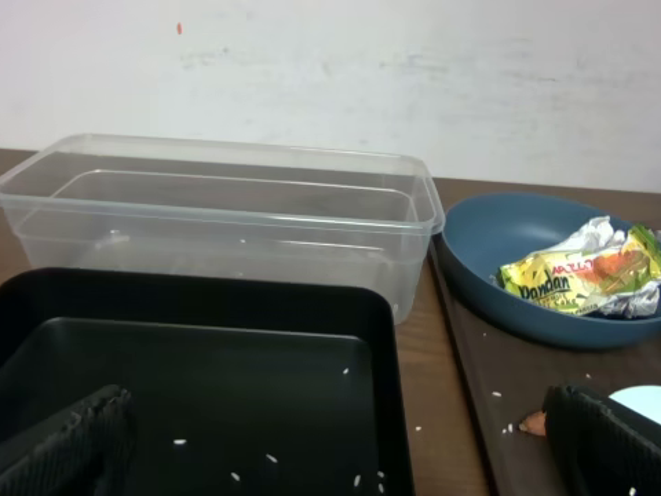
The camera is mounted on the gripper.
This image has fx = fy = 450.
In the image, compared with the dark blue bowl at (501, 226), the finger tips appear lower.
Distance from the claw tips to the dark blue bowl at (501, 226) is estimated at 16 inches.
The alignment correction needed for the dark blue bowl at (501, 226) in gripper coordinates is 7 inches to the right and 4 inches down.
